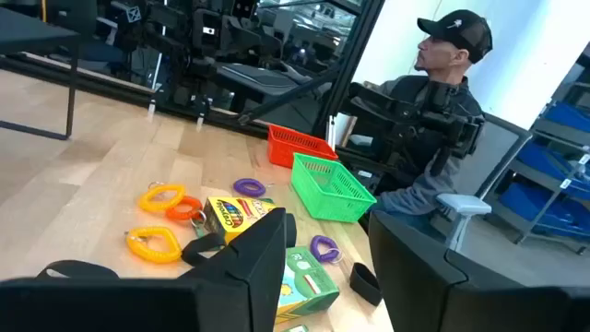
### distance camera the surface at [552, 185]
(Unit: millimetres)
Relative to the camera, the surface at [552, 185] sits at a depth of 2689 millimetres.

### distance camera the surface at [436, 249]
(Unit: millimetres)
Relative to the camera, the surface at [436, 249] sits at a depth of 74 millimetres.

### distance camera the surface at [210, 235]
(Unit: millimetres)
Relative to the camera, the surface at [210, 235] sits at a depth of 344 millimetres.

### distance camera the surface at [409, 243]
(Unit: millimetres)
Relative to the camera, the surface at [409, 243] sits at a depth of 77 millimetres.

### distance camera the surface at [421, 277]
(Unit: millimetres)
Relative to the camera, the surface at [421, 277] sits at a depth of 69 millimetres.

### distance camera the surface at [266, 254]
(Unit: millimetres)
Relative to the camera, the surface at [266, 254] sits at a depth of 73 millimetres.

